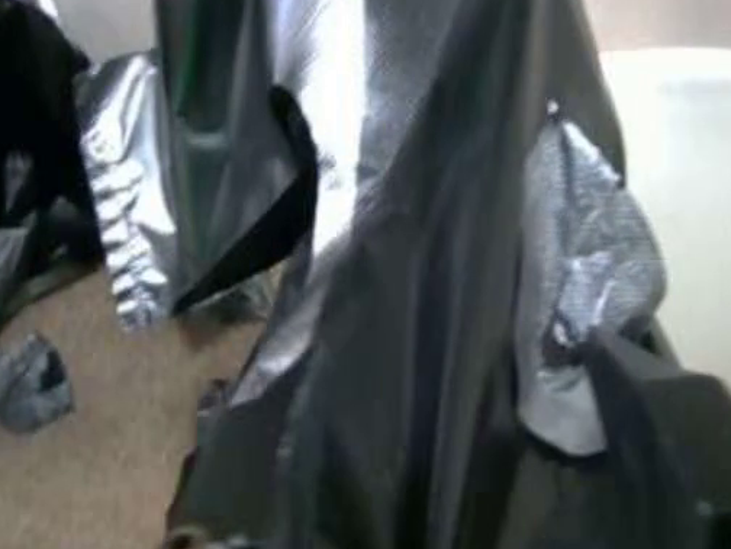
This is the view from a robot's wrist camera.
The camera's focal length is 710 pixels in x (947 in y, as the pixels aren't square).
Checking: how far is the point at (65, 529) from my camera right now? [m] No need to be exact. 0.46 meters.
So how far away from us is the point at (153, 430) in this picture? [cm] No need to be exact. 50 centimeters.
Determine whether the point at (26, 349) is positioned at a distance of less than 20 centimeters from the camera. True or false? False.
